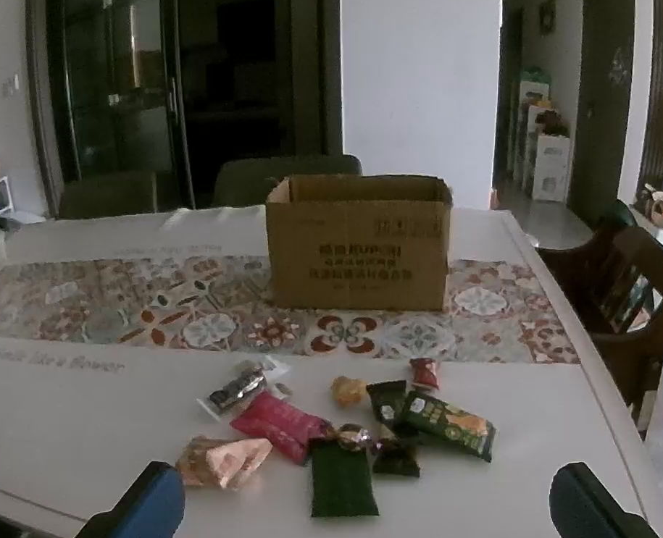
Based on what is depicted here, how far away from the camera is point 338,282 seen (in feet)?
1.927

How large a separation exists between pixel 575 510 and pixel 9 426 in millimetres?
573

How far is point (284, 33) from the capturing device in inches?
68.90

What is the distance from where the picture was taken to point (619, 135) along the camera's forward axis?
2.526 m

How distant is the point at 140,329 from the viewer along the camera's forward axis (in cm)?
59.3

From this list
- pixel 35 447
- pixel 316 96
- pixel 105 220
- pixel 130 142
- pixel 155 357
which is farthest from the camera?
pixel 130 142

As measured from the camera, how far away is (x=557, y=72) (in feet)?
11.625

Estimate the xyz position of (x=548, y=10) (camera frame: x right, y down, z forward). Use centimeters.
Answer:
(208.0, -271.4, 358.7)

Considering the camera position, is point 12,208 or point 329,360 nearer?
point 329,360

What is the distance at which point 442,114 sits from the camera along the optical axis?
1.634 metres

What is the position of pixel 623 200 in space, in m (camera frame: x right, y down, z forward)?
(1.882, -0.518, 2.460)

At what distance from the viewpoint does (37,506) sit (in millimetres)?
313

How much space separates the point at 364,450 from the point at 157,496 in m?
0.300

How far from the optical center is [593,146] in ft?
9.708

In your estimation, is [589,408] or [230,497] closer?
[230,497]

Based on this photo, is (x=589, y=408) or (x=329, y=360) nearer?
(x=589, y=408)

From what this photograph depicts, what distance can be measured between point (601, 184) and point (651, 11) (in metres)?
1.404

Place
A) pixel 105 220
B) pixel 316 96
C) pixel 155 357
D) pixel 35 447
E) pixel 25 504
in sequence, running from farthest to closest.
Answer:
1. pixel 316 96
2. pixel 105 220
3. pixel 155 357
4. pixel 35 447
5. pixel 25 504

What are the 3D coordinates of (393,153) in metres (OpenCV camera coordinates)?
(0.237, -0.464, 1.727)

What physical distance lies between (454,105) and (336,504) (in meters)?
1.606

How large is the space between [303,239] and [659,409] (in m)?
1.507

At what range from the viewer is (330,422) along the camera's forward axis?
0.407m

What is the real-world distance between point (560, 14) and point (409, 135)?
3.095 metres
